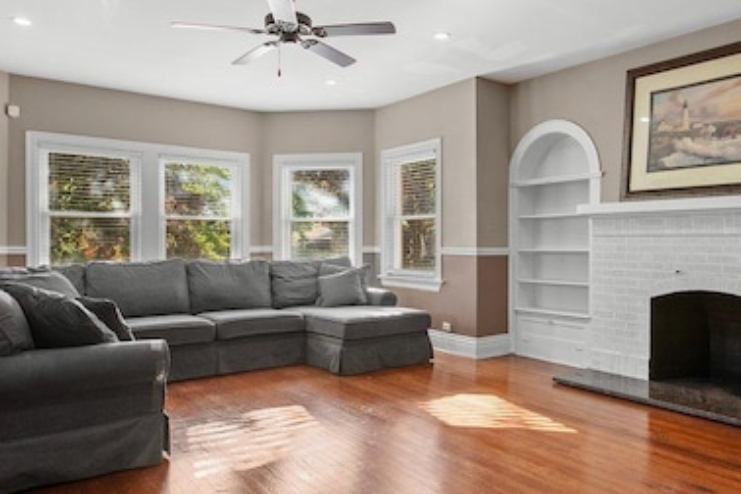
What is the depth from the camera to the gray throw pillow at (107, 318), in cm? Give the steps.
Edges: (87, 296), (133, 341)
Physical size across the line of sight ≈ 37.0 cm
Size in pixels = √((133 − 87)² + (341 − 296)²) = 64 px
Focal length ≈ 600 px
Distance = focal length × physical size / size in pixels = 600 × 37.0 / 64 = 346.9 cm
